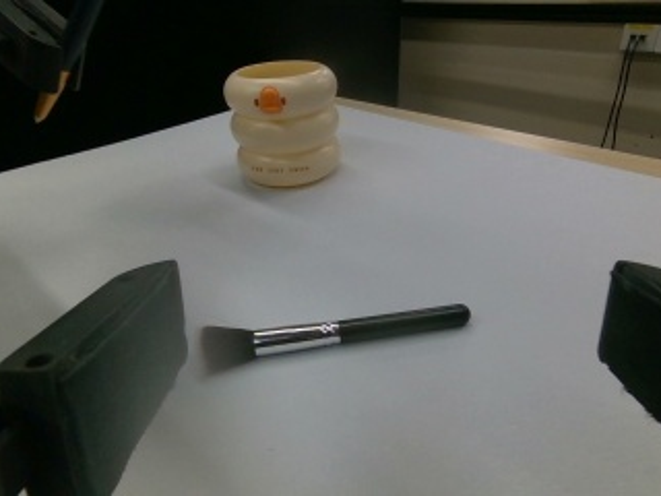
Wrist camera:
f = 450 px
**Measure the width of the cream ribbed holder from the image. Roughly is fine.**
Somewhere near 9 centimeters.

**Which one's further back, the makeup brush or the cream ribbed holder?**
the cream ribbed holder

